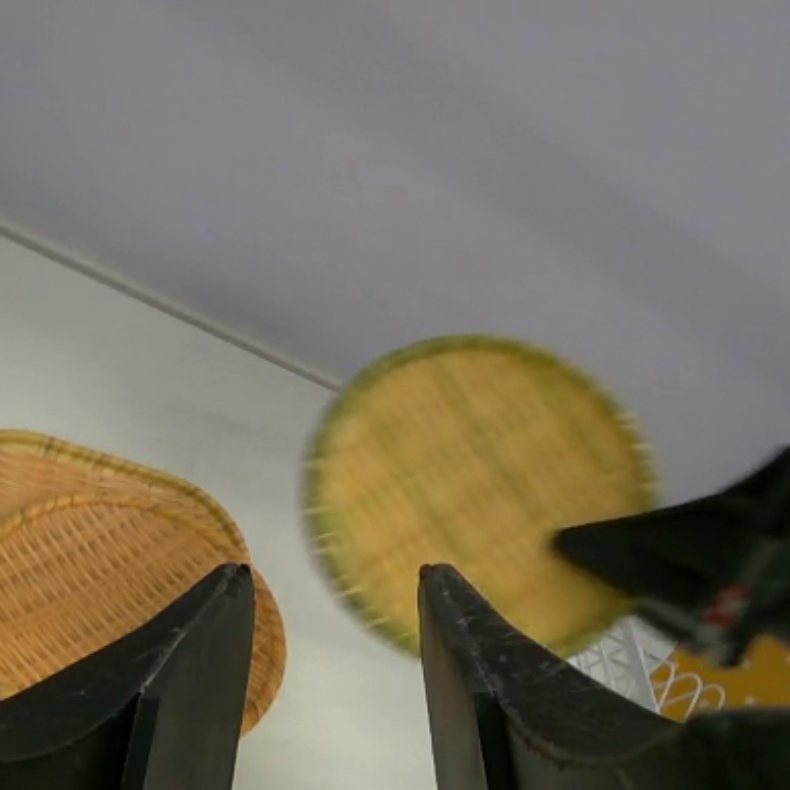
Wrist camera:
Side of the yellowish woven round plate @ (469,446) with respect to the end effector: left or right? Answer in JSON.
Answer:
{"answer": "right"}
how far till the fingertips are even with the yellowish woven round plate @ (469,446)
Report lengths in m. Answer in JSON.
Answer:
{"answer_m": 0.185}
